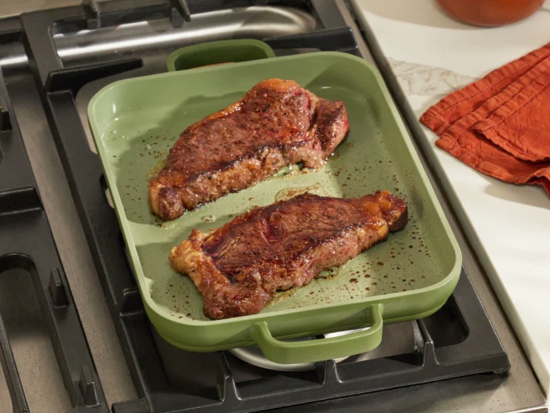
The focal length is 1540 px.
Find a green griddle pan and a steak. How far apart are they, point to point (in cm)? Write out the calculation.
Green griddle pan: at (347, 172), depth: about 148.5 cm
Steak: at (282, 247), depth: about 137.7 cm
Gap in the image plane: about 9.4 cm
Depth gap = 148.5 - 137.7 = 10.8 cm
Total distance = sqrt(gap in the image plane^2 + depth gap^2) = sqrt(9.4^2 + 10.8^2) = 14.3 cm
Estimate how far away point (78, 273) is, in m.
1.416
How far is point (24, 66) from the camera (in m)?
1.645
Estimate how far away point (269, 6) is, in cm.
171.2
